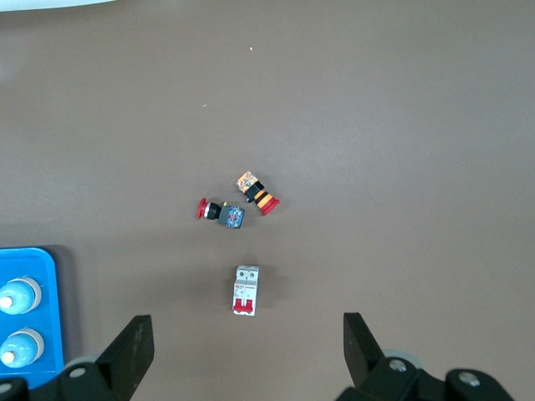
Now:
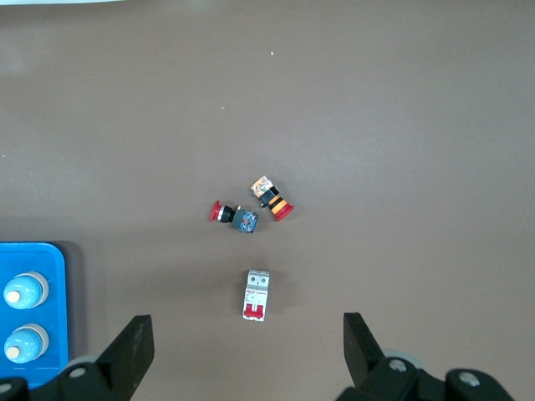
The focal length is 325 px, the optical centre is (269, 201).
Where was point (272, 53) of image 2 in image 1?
[251, 48]
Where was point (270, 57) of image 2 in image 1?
[249, 52]
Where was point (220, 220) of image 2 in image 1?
[206, 217]
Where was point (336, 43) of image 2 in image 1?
[314, 34]
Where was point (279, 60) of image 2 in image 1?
[258, 55]
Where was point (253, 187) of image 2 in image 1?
[238, 183]
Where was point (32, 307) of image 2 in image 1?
[25, 311]
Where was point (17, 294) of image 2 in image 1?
[9, 299]
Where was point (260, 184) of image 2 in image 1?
[245, 179]
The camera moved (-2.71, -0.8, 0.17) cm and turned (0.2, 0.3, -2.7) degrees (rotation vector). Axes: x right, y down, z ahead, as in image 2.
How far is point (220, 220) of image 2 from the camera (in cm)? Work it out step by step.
In image 1: (206, 217)
Lens distortion: small
With the camera's turn undone = (206, 217) rotated by (-0.2, -0.3, 2.7) degrees = (204, 215)
Parallax in x = 204 - 220 = -16 px
Pixels from centre = 204 - 269 = -65 px
Depth = (focal length * move right - pixels from centre * move ahead) / parallax = (325 * (-2.71) - (-65) * 0.17) / (-16) = (-880.75 - (-11.05)) / (-16) = -869.7 / (-16) = 54.4 cm
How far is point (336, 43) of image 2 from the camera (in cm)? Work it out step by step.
In image 1: (314, 34)
Lens distortion: small
With the camera's turn undone = (314, 34) rotated by (-0.2, -0.3, 2.7) degrees = (320, 38)
Parallax in x = 320 - 336 = -16 px
Pixels from centre = 320 - 269 = 51 px
Depth = (focal length * move right - pixels from centre * move ahead) / parallax = (325 * (-2.71) - 51 * 0.17) / (-16) = (-880.75 - 8.67) / (-16) = -889.42 / (-16) = 55.6 cm
